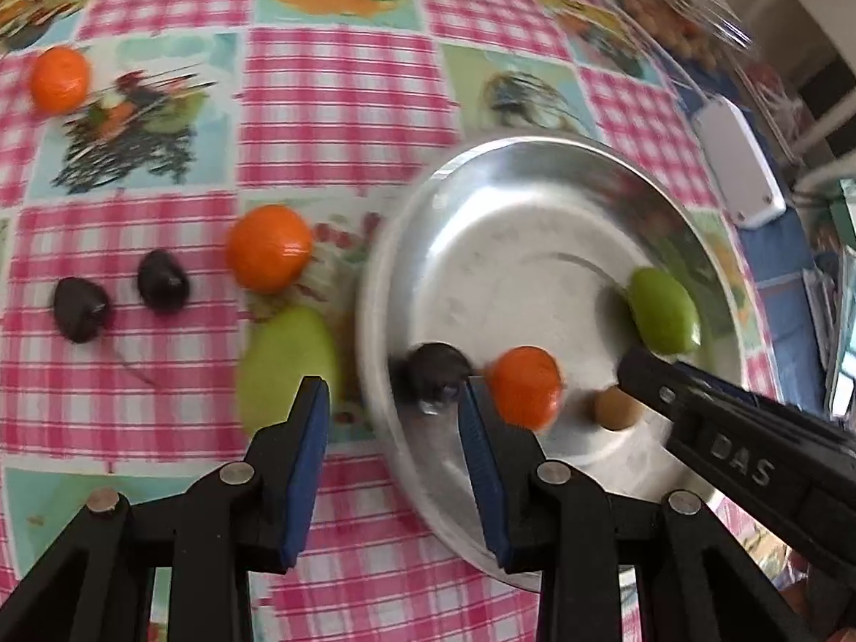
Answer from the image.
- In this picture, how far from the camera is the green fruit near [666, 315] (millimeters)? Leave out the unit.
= 208
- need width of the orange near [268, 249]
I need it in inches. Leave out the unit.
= 1.4
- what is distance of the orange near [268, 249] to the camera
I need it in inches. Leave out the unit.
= 6.6
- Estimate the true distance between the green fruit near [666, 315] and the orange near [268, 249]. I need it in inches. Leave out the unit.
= 7.9
